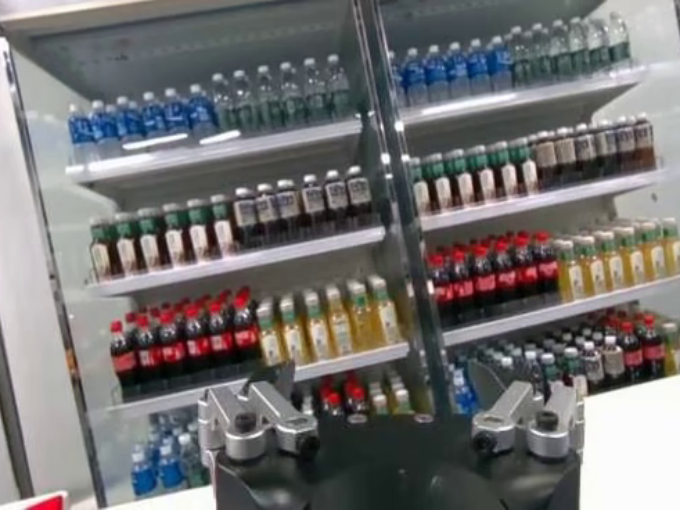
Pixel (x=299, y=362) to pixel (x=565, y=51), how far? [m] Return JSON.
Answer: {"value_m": 1.31}
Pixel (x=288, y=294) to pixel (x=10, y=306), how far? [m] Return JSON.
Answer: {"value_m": 1.28}
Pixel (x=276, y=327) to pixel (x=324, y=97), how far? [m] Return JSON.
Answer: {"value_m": 0.71}
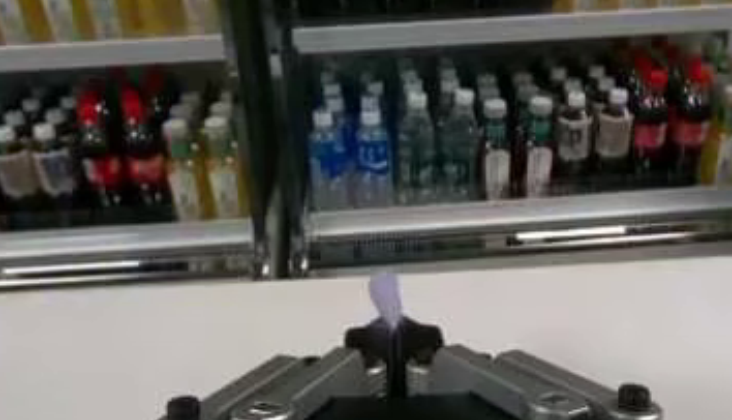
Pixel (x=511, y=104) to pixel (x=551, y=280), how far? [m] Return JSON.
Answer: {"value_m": 0.93}
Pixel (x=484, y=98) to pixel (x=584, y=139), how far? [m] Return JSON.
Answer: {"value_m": 0.19}
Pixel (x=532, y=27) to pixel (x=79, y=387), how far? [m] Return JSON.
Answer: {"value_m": 0.95}
